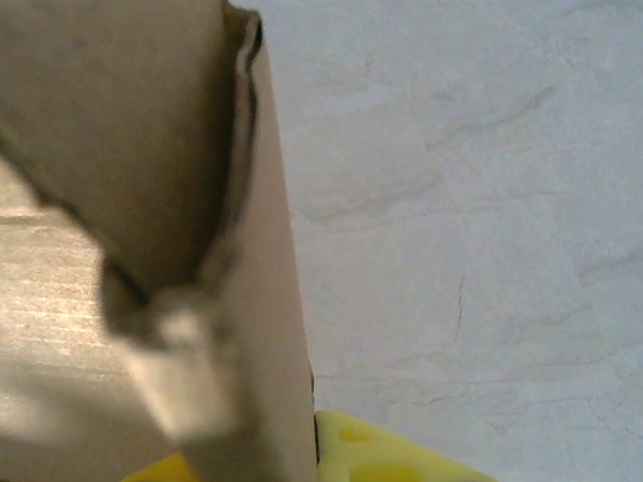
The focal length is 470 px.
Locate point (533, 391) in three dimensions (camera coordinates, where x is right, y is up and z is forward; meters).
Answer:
(0.147, -0.104, 0.326)

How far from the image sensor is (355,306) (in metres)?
0.312

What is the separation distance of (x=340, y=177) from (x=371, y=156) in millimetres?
25

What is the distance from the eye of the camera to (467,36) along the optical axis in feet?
1.029

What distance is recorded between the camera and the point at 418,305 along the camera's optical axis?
1.037 feet

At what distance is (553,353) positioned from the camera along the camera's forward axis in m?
0.326

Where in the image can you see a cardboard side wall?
(273, 329)

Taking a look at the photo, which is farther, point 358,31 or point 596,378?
point 596,378

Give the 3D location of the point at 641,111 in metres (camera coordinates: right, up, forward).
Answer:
(0.215, 0.087, 0.326)

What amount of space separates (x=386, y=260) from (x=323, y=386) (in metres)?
0.095

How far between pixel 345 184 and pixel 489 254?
10.8cm

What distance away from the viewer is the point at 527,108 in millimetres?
319

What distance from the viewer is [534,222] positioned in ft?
1.056

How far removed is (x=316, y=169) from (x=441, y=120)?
0.088m

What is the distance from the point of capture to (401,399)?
0.317 meters

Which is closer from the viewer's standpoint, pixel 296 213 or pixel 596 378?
pixel 296 213

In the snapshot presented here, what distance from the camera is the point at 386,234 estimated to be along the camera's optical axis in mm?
312

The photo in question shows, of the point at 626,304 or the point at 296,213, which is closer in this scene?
the point at 296,213
